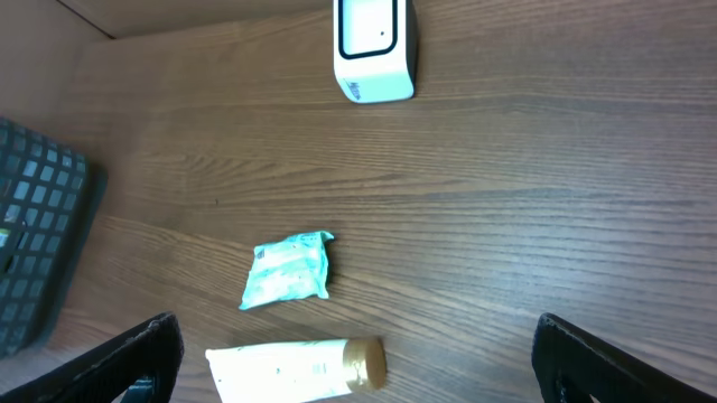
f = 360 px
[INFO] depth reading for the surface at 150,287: 54 centimeters
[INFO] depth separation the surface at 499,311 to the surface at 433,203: 6 centimeters
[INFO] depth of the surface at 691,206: 30 centimeters
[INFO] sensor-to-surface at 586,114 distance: 36 centimeters
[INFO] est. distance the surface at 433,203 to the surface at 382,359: 17 centimeters
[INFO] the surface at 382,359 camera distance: 37 centimeters
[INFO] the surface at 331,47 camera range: 52 centimeters
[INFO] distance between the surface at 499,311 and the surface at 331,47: 41 centimeters
